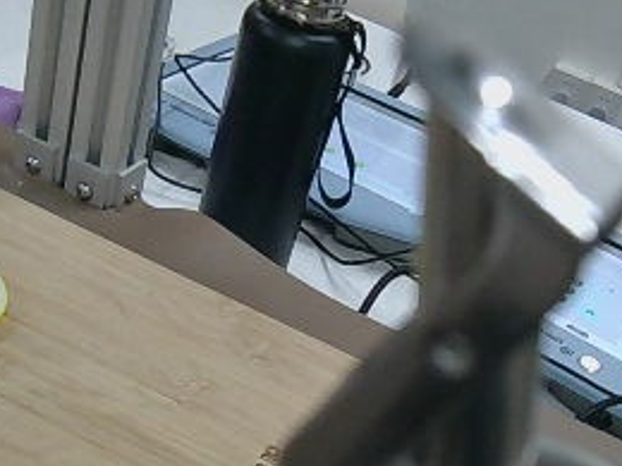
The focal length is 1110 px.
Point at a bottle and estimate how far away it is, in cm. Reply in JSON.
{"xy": [295, 44], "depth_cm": 66.5}
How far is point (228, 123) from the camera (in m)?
0.708
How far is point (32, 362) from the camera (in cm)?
46.8
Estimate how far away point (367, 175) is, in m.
0.885
